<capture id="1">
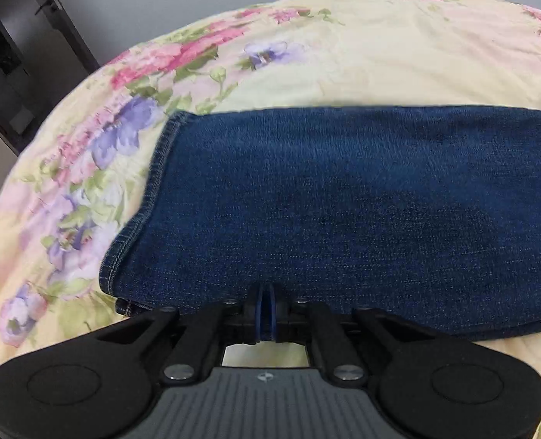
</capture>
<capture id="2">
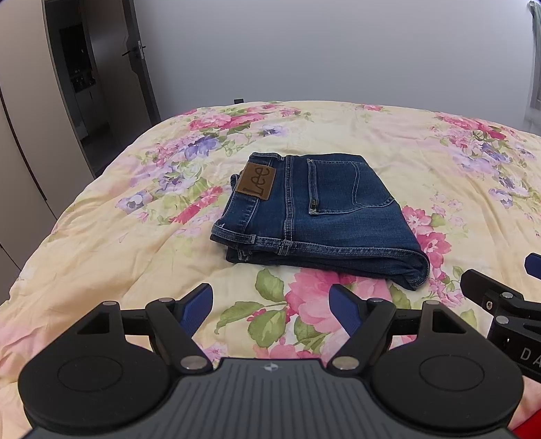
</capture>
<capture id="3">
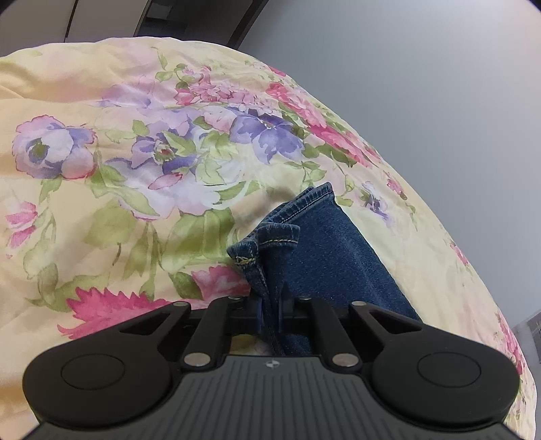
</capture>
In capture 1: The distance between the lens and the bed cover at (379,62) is 250 millimetres.
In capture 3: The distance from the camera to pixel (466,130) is 1154 millimetres.
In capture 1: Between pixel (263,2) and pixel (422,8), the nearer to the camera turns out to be pixel (422,8).
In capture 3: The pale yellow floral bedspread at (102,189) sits 138 millimetres from the camera.
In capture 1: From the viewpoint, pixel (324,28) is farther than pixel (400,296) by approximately 190 millimetres.
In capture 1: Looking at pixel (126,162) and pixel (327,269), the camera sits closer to pixel (327,269).
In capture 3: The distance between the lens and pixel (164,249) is 149 millimetres.
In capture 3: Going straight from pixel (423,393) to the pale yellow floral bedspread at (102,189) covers 187 millimetres.
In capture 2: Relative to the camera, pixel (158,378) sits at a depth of 50 millimetres.
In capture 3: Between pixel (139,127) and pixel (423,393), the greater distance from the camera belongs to pixel (139,127).
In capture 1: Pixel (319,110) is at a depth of 219 millimetres.
